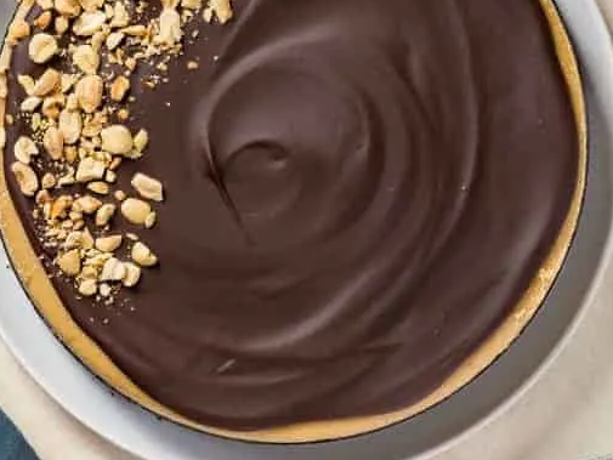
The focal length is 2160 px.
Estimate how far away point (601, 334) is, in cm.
91.0
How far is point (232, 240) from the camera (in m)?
0.832
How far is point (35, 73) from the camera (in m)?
0.841
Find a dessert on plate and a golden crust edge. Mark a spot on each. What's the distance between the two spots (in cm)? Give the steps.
Dessert on plate: pixel (288, 140), depth ≈ 82.6 cm
Golden crust edge: pixel (298, 430), depth ≈ 84.1 cm
Offset across the image ≈ 11.2 cm
Depth offset = 84.1 − 82.6 = 1.5 cm
Total distance = √(offset across the image² + depth offset²) = √(11.2² + 1.5²) = 11.3 cm
